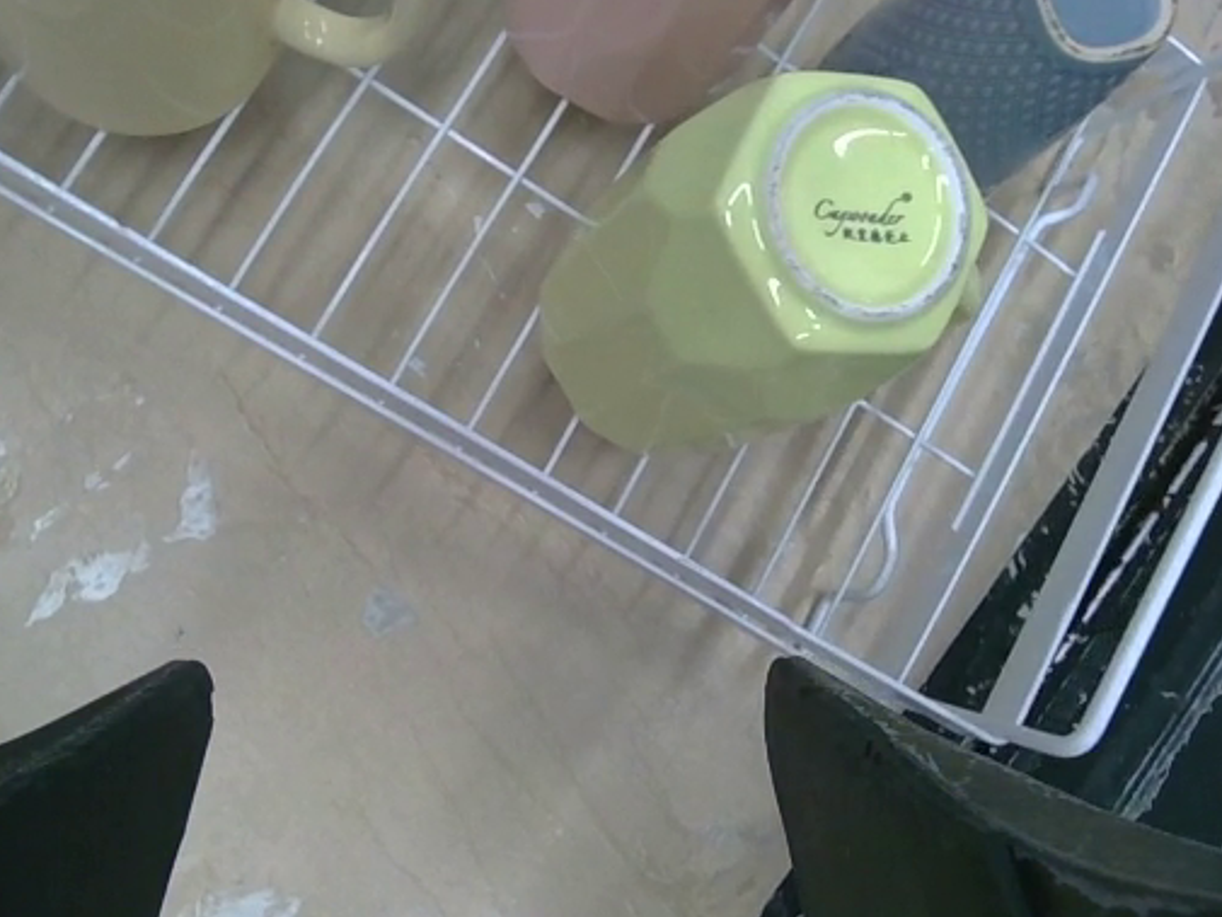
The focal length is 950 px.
Of the grey-blue cup at [1017, 30] and the lime green cup at [785, 252], which lies nearer to the camera?
lime green cup
The cream-yellow mug at [134, 35] and the rack at [371, 223]: which is further from the camera?
rack
What would you say the width of the lime green cup at [785, 252] is in meters?
0.07
